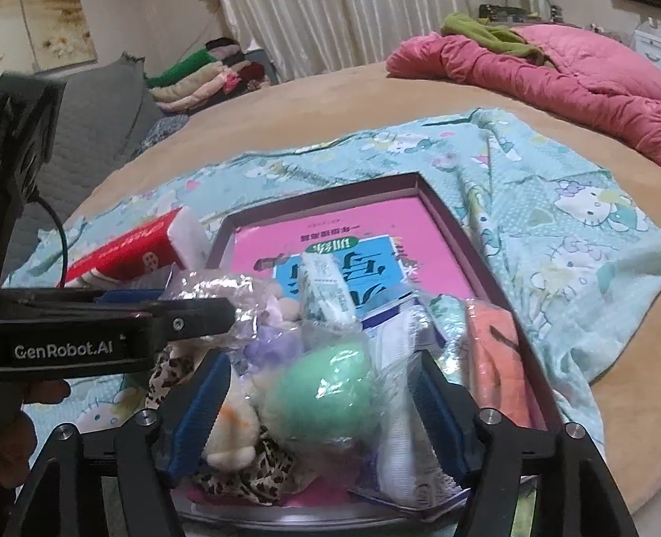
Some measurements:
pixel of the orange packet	(499, 360)
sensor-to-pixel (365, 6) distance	78.9 inches
